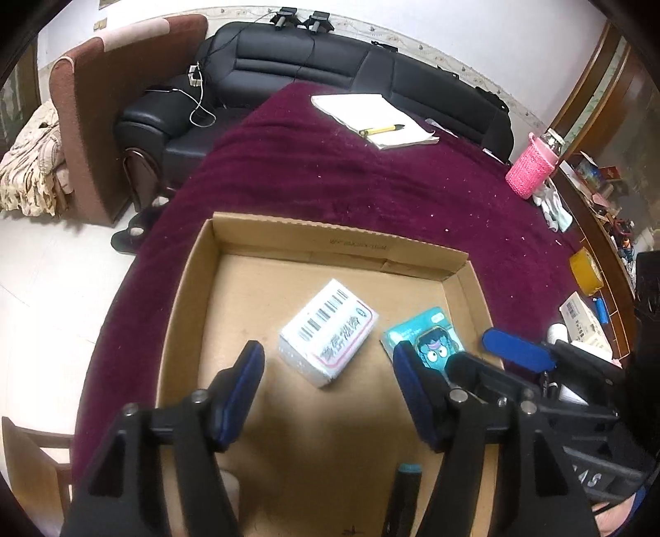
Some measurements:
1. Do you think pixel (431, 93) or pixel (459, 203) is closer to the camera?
pixel (459, 203)
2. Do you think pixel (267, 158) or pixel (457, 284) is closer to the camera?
pixel (457, 284)
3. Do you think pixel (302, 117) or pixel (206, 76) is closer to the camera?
pixel (302, 117)
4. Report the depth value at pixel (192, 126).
about 82.9 cm
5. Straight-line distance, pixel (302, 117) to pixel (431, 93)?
about 117.5 cm
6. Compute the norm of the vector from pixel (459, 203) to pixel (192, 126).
about 107.5 cm
